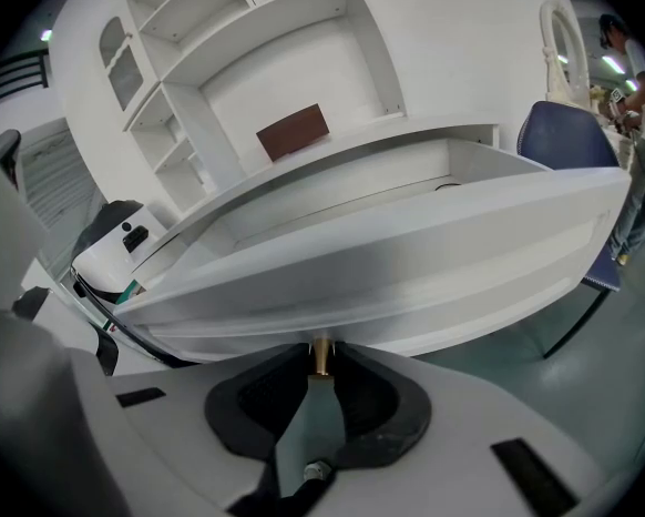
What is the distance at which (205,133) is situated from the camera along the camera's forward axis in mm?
484

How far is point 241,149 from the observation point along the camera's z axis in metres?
0.657

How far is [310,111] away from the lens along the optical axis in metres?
0.384

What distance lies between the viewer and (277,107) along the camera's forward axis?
547 millimetres

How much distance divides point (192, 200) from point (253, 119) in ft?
1.535

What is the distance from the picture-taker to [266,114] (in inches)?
22.32

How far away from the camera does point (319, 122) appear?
0.411 m

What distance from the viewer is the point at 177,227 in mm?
256

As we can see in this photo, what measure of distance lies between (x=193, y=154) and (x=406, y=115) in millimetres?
942

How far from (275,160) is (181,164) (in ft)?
1.988

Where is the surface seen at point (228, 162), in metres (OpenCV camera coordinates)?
(-0.402, -0.414, 0.610)

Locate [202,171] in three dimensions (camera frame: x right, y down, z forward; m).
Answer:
(-0.622, -0.454, 0.703)

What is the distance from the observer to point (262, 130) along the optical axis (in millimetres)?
381

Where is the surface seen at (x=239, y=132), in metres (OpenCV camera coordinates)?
(-0.372, -0.570, 0.608)

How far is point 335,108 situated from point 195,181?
751mm

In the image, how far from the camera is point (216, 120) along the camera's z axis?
549 mm
